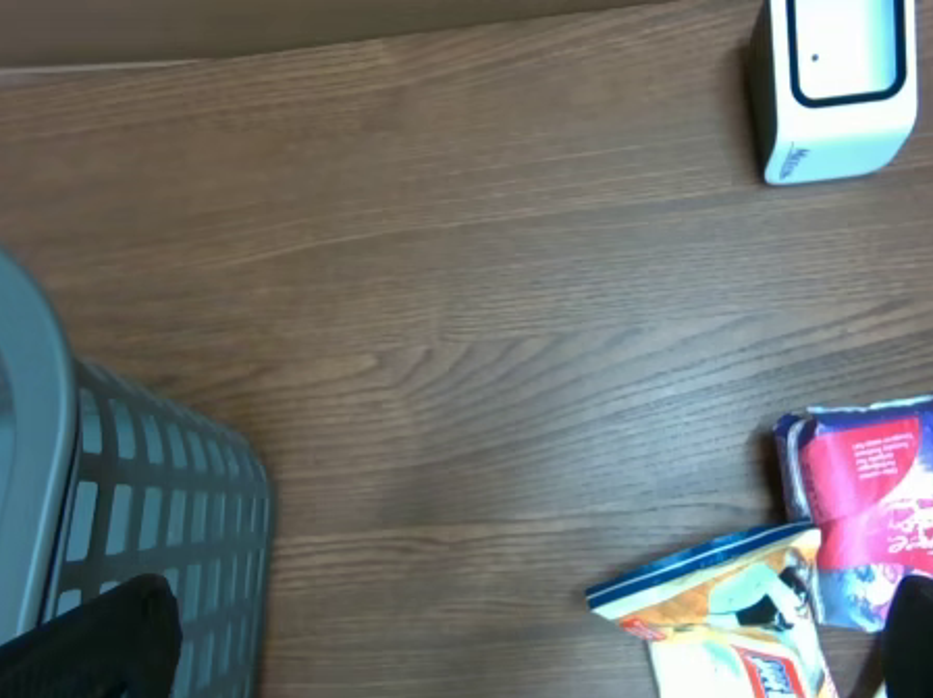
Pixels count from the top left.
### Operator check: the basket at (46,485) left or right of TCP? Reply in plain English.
To line up with the basket at (46,485), the gripper must shift left.

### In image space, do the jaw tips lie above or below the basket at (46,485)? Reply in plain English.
In the image, the jaw tips are below the basket at (46,485).

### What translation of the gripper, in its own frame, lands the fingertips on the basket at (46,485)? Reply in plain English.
Using the gripper's own axes, the move from the fingertips to the basket at (46,485) is 139 mm left, 43 mm down and 91 mm forward.

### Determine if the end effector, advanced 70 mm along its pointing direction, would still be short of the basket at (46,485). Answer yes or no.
yes

